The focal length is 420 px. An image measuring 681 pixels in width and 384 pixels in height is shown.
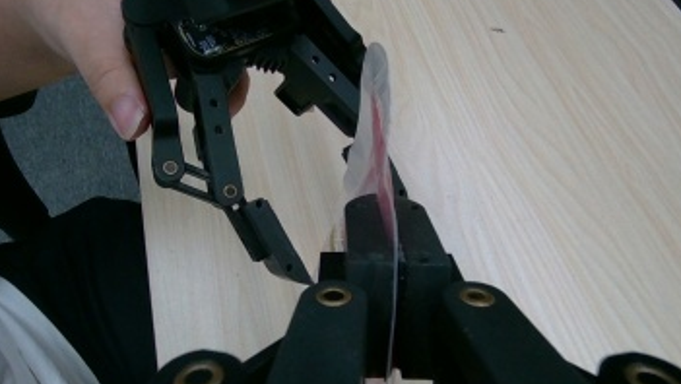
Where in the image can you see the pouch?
(371,136)

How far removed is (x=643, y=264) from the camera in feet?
1.10

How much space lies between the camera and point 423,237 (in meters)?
0.09

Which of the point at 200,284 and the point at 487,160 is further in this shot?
the point at 487,160

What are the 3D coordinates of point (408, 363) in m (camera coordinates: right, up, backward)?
(0.013, -0.033, -0.080)

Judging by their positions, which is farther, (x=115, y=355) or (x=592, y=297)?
(x=115, y=355)

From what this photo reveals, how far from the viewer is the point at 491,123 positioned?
395mm

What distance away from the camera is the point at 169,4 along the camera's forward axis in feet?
0.49

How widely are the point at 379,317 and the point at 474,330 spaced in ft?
0.07

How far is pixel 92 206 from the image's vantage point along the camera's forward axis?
1.499 feet

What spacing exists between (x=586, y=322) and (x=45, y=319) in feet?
1.44

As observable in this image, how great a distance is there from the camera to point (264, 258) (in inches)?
6.46

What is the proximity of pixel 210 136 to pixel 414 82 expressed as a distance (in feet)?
0.98

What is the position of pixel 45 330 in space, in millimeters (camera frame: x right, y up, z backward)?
(-246, -116, -349)

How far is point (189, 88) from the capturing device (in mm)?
169

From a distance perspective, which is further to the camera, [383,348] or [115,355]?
[115,355]

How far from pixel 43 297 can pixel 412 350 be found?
40.3 centimetres

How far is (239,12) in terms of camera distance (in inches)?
5.86
